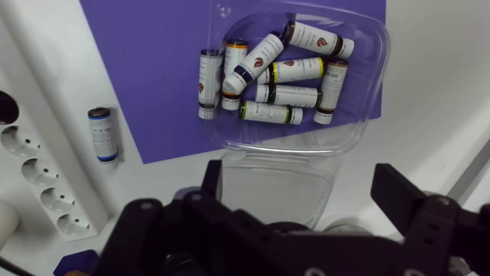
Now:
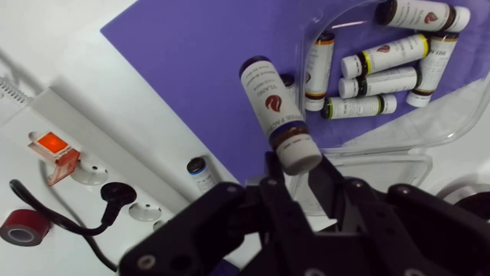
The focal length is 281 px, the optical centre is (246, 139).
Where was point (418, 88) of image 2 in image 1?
[320, 106]
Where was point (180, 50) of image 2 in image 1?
out of view
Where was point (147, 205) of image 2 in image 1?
[27, 141]
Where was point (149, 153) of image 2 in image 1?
[54, 85]
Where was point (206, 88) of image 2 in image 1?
[137, 36]
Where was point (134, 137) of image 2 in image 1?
[45, 61]
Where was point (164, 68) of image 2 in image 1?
out of view
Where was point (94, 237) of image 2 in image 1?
out of view
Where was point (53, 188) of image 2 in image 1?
out of view
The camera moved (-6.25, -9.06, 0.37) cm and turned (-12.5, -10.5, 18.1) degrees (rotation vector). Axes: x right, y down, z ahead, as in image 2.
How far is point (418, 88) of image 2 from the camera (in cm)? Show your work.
In image 1: (320, 106)
Lens distortion: small
Without the rotation = (320, 106) rotated by (12.5, 10.5, -18.1) degrees = (358, 4)
Disparity in y = 4 − 88 = -84 px
Pixels from centre = 4 − 139 = -135 px
Depth = (focal length × move down − pixels from centre × move ahead) ÷ disparity = (281 × (-9.06) − (-135) × 0.37) ÷ (-84) = (-2545.86 − (-49.95)) ÷ (-84) = -2495.91 ÷ (-84) = 29.7 cm
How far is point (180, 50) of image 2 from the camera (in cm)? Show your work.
In image 1: out of view, so can't triangulate
Depth ≈ 27.0 cm
